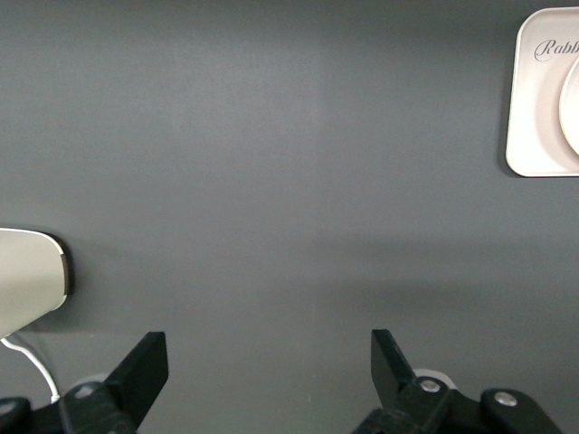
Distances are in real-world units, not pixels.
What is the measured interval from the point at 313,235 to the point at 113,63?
1.294 feet

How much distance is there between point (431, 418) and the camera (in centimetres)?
9.1

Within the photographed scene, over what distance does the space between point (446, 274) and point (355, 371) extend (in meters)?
0.220

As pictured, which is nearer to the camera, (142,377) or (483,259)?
(142,377)

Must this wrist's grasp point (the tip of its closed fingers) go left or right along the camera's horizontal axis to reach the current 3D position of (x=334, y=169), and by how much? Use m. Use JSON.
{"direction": "right", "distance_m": 0.073}

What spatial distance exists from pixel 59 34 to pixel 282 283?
0.501 m

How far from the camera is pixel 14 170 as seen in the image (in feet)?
1.824

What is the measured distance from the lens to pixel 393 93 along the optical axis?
19.71 inches

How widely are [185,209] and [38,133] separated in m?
0.257

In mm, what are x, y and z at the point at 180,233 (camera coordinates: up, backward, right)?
(-21, -559, -179)

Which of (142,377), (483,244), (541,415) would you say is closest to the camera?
(541,415)

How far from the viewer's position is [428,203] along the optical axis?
0.526 meters

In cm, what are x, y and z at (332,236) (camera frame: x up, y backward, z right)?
(-2.4, -54.5, 6.2)

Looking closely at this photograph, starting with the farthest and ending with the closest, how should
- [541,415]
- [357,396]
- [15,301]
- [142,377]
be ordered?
[357,396] → [15,301] → [142,377] → [541,415]

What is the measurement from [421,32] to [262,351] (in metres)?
0.544

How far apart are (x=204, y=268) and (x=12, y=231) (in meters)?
0.316

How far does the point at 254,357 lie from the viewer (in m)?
0.592

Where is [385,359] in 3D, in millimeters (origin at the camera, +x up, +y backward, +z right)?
(-50, -125, 33)

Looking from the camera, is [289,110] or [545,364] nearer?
[289,110]

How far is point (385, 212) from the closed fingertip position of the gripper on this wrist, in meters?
0.406

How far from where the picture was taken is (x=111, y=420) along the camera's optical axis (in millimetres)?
87

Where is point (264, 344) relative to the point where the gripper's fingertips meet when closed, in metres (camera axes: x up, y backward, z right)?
(-0.146, -0.422, -0.036)

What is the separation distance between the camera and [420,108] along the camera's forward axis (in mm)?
502

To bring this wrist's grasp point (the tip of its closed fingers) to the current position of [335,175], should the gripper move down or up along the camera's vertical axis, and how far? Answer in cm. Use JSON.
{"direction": "up", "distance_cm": 13.0}

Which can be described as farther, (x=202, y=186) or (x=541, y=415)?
(x=202, y=186)

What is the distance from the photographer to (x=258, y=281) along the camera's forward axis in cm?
56.6

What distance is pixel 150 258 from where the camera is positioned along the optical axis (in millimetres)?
570
